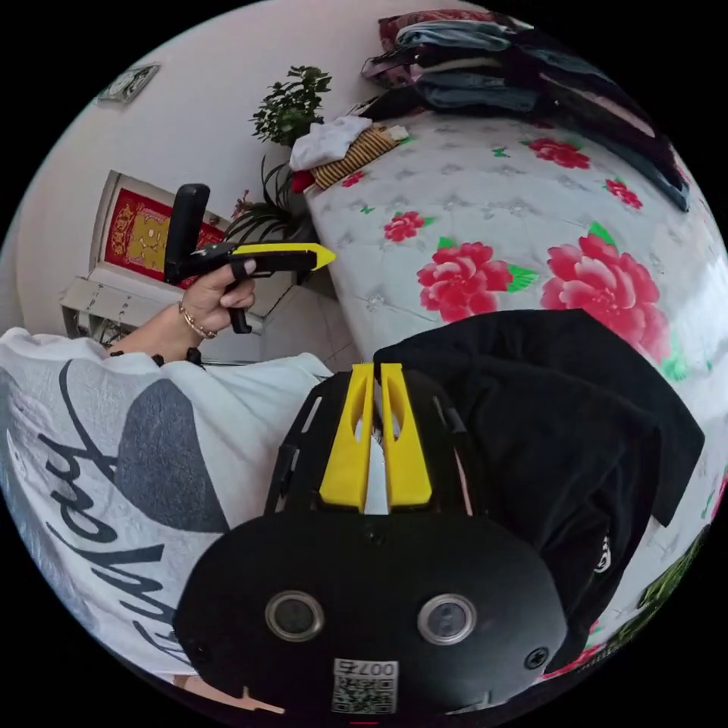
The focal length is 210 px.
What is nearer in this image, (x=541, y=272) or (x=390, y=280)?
(x=541, y=272)

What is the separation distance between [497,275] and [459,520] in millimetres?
326

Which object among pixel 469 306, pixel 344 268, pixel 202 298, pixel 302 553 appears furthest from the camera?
pixel 344 268

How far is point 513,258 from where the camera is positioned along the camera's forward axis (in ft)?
0.809

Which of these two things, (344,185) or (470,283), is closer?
(470,283)

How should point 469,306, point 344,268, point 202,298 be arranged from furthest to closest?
point 344,268
point 469,306
point 202,298

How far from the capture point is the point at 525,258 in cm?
23.5

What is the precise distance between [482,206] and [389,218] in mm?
185

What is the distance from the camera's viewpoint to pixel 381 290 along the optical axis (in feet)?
1.120

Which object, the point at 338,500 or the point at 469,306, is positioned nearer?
the point at 338,500

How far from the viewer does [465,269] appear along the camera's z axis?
0.285 meters

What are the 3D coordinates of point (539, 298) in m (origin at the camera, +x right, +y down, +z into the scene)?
(0.237, -0.100, 0.223)

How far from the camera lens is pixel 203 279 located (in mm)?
186

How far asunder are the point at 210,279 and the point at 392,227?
0.335m

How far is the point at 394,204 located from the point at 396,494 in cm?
50.4

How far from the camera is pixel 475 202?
273 mm

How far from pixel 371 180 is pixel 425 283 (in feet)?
1.310

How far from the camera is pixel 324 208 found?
51.3 cm

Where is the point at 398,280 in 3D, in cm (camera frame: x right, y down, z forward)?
(5.4, -15.0, 32.9)

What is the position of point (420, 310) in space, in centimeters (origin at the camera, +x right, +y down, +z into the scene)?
(8.2, -9.2, 30.6)

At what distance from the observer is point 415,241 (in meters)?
0.324

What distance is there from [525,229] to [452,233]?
0.400ft

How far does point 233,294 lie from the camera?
206 mm
